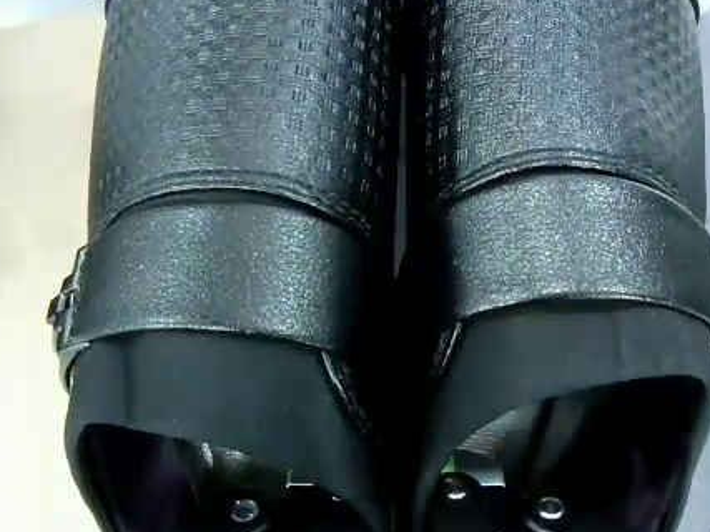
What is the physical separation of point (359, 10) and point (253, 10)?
2.3 cm

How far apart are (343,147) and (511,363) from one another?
52 mm

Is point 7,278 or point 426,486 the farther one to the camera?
point 7,278

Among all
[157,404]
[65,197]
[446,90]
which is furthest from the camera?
[65,197]

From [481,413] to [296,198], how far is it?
5.0 centimetres

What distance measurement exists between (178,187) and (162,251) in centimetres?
1.3

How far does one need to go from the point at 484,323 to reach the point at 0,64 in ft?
1.231

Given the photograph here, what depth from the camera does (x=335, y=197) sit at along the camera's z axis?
113 mm

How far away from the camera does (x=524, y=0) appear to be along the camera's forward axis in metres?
0.110

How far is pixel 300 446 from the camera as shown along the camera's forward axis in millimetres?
95

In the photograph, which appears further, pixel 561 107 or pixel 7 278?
pixel 7 278

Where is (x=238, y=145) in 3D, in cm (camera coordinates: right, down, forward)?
(-2.2, -2.2, 10.9)

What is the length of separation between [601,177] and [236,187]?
66mm

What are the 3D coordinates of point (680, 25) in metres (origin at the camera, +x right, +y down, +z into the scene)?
(0.072, -0.053, 0.112)

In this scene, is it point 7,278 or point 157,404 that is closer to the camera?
point 157,404

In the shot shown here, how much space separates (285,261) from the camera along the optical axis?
0.104m

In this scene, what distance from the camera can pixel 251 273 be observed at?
102 millimetres

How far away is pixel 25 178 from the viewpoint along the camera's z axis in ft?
1.100

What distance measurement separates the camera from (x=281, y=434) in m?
0.095

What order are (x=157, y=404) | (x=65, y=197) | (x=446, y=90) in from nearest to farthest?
(x=157, y=404) → (x=446, y=90) → (x=65, y=197)

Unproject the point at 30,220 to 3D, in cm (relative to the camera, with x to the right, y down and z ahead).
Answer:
(-20.2, -2.8, 33.6)

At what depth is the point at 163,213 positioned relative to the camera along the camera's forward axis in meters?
0.107

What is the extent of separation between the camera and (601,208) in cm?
9.8
